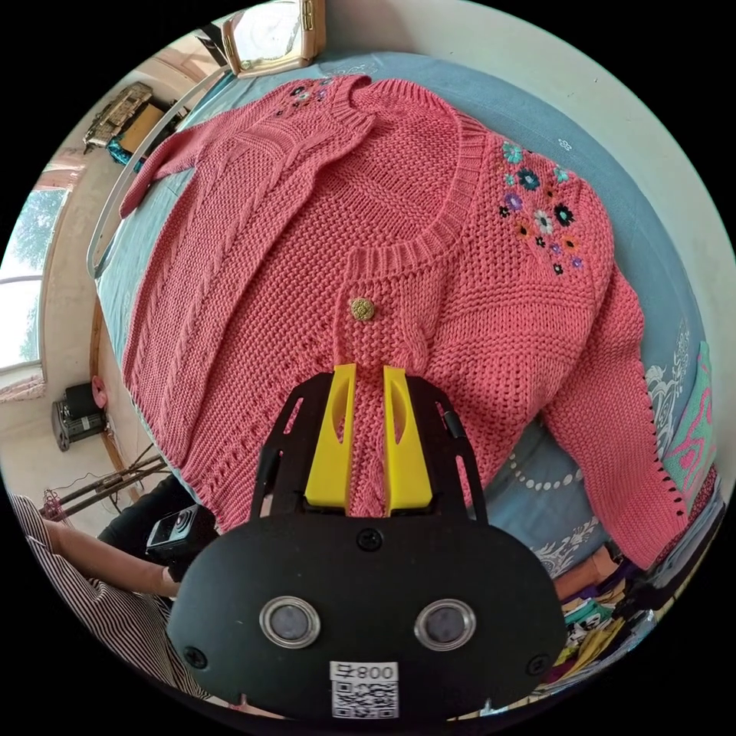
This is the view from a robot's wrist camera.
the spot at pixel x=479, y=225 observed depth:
12.5 cm
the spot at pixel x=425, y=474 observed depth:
6.6 cm
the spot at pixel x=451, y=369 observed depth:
14.5 cm
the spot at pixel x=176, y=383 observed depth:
20.1 cm
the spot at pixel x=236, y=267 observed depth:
17.0 cm
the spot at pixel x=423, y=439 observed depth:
7.7 cm
